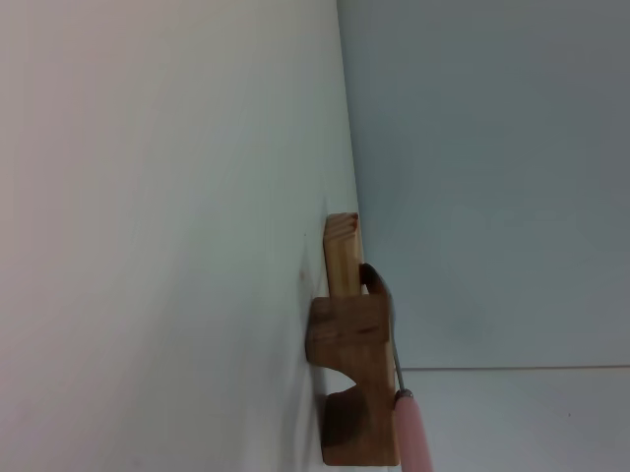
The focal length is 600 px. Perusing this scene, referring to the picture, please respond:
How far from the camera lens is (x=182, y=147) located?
0.106 m

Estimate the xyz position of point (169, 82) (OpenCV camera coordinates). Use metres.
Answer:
(-0.023, -0.027, 0.102)

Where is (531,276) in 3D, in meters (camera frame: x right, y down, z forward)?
(0.204, 0.035, 0.553)

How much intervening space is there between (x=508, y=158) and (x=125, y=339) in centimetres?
46.1

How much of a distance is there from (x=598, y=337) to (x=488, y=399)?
12.9 centimetres

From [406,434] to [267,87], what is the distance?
120mm

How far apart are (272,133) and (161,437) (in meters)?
0.112

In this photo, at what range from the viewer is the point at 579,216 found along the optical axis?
515 millimetres

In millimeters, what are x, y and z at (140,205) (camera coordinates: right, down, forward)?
(-24, -5, 87)

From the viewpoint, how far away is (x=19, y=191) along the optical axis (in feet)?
0.202

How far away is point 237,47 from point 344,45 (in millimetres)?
330

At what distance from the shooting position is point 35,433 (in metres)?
0.061

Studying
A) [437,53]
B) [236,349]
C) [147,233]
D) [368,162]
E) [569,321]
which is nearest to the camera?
[147,233]

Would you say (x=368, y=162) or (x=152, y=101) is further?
(x=368, y=162)

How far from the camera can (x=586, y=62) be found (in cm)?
44.9

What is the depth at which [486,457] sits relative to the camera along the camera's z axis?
27.17 inches

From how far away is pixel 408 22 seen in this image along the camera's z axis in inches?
17.63

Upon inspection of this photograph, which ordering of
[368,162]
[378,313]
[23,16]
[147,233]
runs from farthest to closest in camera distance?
[368,162] > [378,313] > [147,233] > [23,16]

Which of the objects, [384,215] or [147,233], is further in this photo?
[384,215]

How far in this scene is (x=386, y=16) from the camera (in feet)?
1.468

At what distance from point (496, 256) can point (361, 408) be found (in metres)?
0.356

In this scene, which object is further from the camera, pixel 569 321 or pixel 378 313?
pixel 569 321

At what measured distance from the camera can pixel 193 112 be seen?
113 millimetres
